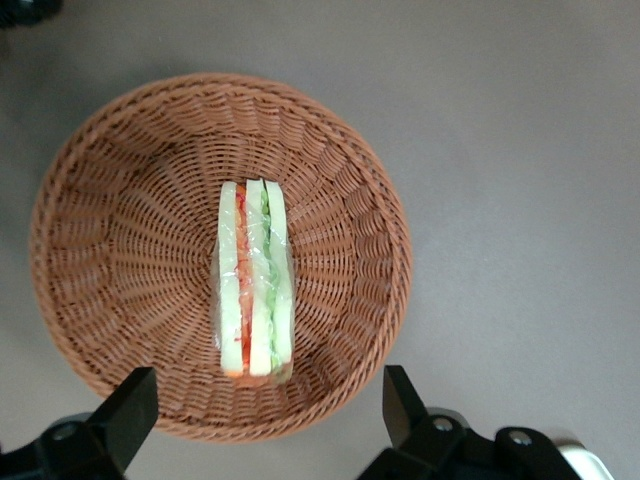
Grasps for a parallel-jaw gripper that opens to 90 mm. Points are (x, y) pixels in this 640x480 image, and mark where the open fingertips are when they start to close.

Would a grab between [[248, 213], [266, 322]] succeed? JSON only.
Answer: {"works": false, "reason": "finger_hits_object"}

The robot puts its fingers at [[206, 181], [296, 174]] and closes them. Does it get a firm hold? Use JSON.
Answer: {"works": false, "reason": "slips"}

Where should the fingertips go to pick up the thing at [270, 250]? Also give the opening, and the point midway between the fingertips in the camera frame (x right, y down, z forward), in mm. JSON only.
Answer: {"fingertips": [[211, 287], [307, 273]], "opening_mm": 70, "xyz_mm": [-45, 25, 277]}

